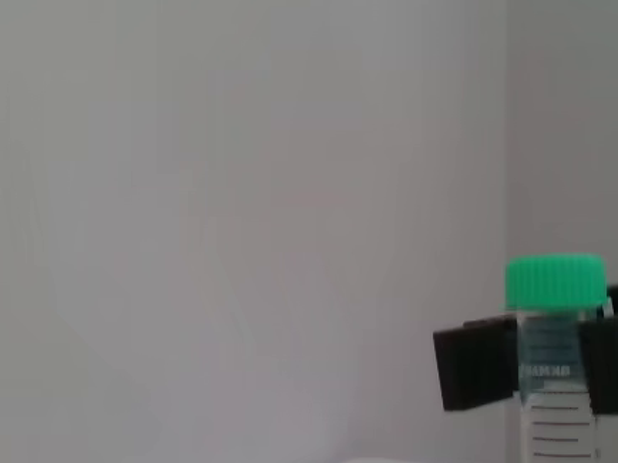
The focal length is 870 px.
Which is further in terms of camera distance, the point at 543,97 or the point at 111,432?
the point at 543,97

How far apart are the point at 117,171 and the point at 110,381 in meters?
0.12

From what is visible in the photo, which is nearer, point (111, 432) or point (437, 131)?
point (111, 432)

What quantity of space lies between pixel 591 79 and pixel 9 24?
68.0 centimetres

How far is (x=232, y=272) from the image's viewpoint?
2.031 ft

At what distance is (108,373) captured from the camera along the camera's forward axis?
1.722 feet

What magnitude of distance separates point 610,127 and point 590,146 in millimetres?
29

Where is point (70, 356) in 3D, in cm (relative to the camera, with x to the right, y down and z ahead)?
(-13.5, 7.1, 50.2)

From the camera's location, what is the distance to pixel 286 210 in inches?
26.45

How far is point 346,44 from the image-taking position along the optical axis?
73.9 cm

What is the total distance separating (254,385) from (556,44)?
568mm

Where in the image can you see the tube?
[560,445]

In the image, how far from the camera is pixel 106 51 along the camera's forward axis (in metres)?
0.52

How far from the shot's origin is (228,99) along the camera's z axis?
24.14 inches

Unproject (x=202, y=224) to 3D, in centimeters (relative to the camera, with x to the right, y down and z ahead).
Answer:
(-7.2, -0.5, 59.3)

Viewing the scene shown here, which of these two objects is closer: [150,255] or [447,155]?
[150,255]

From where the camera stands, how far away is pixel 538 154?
99.3cm

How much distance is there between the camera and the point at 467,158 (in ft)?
3.09
